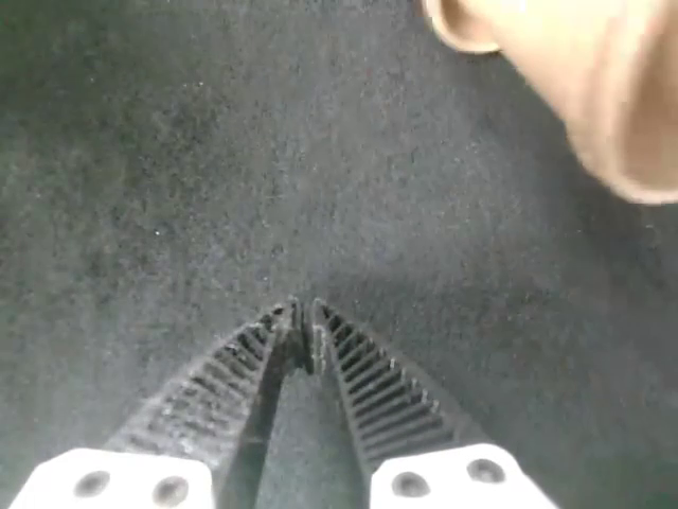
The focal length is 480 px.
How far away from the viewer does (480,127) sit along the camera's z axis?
0.152m

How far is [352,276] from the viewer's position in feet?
0.484

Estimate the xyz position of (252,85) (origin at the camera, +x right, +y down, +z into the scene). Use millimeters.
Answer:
(-25, -51, 152)

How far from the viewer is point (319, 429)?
0.139 m

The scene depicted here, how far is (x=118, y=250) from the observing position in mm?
147

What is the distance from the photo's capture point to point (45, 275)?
14.5 centimetres

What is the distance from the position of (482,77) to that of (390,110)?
0.031 metres

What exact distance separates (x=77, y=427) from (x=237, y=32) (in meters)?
0.127

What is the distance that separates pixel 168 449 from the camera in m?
0.081

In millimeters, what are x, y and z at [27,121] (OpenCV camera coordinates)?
(-94, -39, 149)

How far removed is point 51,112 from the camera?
149mm

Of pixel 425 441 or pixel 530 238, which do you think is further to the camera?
pixel 530 238

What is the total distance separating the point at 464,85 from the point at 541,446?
0.113 metres

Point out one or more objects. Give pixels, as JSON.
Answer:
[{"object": "cups", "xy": [560, 63]}]

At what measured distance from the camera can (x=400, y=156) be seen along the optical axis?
0.151m

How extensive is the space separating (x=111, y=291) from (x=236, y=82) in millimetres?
75

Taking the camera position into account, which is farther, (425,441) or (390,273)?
(390,273)
